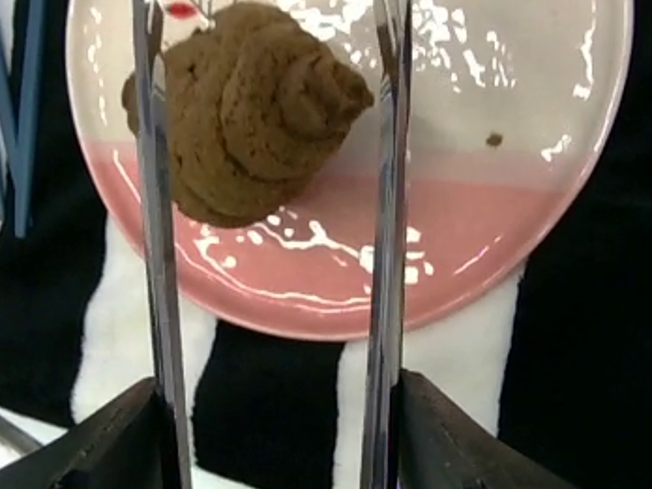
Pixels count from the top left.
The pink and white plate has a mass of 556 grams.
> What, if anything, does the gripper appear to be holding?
Nothing, as far as is visible
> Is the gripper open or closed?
Open
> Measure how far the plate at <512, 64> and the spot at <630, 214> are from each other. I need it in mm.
61 millimeters.
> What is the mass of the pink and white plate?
The plate has a mass of 556 grams.
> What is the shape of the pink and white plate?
Round
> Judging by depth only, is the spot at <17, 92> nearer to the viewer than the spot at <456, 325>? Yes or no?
No.
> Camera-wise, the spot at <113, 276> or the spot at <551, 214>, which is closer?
The spot at <551, 214>.
